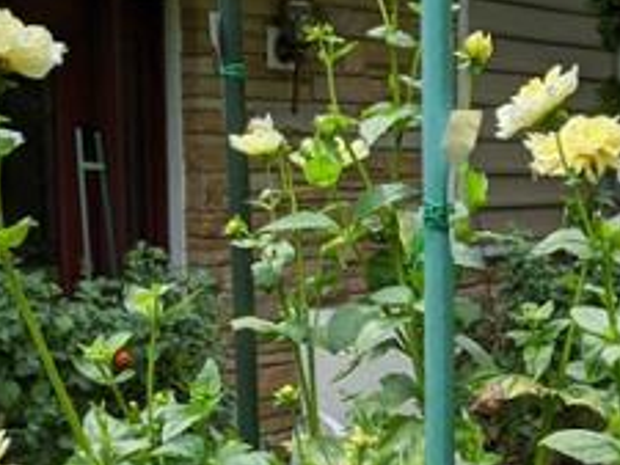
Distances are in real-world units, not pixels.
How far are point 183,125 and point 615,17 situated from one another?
1801mm

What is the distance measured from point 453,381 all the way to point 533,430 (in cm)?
252

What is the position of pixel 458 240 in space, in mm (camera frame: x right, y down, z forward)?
(136, 7, 1225)

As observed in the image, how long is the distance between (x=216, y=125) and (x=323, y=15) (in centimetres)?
62

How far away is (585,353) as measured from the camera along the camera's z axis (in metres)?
1.28

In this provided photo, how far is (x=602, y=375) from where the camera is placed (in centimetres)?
130

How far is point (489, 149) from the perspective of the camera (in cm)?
564

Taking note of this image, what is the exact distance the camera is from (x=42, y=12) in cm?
434

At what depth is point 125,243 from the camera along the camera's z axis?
4.55 meters

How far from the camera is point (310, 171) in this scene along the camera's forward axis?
1.26 metres

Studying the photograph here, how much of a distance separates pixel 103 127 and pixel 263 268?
3.06 metres

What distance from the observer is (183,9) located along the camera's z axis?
454cm

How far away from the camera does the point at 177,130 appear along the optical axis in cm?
458

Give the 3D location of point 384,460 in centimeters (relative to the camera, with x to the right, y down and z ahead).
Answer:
(7, 20, 119)

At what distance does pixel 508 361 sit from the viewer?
222cm

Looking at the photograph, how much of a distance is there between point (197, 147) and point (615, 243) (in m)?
3.43

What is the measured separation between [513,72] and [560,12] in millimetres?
497

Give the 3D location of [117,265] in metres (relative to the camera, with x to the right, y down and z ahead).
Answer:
(-0.61, 0.11, 4.45)
